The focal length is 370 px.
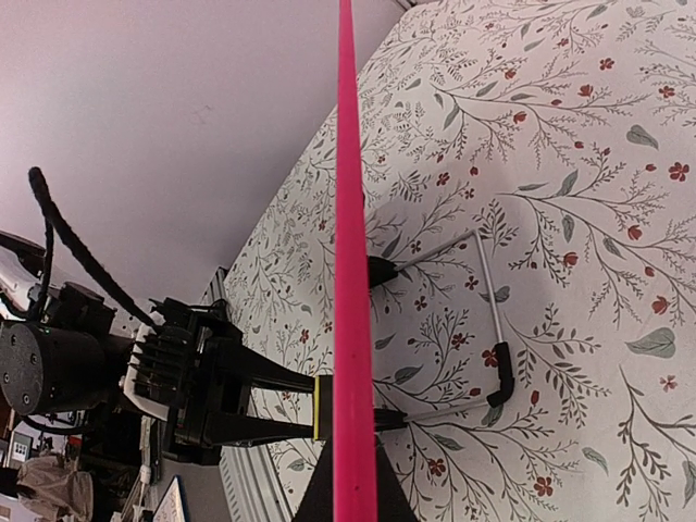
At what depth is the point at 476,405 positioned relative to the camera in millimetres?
252

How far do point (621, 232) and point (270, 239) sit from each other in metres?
0.552

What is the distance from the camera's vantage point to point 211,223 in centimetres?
75.4

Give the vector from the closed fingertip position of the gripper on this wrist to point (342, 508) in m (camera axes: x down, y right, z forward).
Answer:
(-0.013, -0.003, -0.044)

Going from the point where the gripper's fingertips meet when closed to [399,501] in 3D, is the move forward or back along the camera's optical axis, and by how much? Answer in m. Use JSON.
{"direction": "back", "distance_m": 0.032}

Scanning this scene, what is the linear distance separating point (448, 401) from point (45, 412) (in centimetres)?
28.8

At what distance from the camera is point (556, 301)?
0.776ft

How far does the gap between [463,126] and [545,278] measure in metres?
0.211

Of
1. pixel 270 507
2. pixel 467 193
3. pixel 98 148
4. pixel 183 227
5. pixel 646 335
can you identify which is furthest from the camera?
pixel 183 227

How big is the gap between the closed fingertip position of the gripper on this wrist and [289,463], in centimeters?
34.3

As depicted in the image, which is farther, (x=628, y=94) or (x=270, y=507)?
(x=270, y=507)

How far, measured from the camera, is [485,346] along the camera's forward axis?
0.879 ft

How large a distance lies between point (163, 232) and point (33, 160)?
0.331 metres

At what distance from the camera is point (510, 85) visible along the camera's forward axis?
0.349 m

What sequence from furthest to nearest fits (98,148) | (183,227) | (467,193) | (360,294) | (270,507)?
(183,227)
(98,148)
(270,507)
(467,193)
(360,294)

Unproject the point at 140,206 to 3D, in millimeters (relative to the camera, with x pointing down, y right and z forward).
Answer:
(-109, -429, 674)

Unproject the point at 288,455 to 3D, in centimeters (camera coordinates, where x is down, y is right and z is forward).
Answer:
(22.6, -7.1, 38.4)

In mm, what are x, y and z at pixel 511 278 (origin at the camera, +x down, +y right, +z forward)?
(15, 127, 273)

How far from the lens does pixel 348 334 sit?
6.2 centimetres

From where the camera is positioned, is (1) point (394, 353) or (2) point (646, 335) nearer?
(2) point (646, 335)

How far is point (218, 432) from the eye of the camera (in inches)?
7.68

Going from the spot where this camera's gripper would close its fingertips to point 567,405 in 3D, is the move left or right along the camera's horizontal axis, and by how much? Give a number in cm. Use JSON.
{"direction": "right", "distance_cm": 14.0}

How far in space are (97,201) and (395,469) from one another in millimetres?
718

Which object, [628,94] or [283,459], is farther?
[283,459]

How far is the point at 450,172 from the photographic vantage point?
0.373 m

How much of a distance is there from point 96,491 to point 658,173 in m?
4.017

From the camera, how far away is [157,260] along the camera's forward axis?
739 mm
